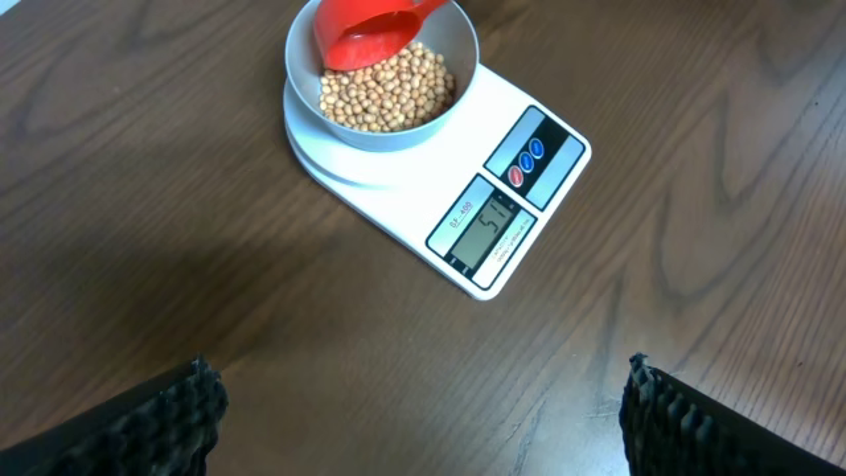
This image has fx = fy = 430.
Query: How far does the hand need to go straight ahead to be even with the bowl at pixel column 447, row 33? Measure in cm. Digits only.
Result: 25.5
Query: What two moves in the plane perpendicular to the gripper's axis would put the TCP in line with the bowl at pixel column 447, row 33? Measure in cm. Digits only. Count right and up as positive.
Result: [+1.5, +6.9]
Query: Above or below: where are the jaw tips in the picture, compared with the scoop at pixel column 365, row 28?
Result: below
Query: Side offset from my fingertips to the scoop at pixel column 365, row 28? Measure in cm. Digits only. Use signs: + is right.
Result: -3.5
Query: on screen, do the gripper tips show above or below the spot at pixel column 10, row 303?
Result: below
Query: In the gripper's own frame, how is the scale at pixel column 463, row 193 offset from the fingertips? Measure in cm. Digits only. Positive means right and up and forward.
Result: [+2.7, -3.5, +22.1]
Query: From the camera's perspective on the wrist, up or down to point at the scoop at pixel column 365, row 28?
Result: up
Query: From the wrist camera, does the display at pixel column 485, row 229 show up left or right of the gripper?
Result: right
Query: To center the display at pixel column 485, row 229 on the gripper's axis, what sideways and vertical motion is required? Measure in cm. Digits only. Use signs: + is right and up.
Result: [+4.3, -5.7]
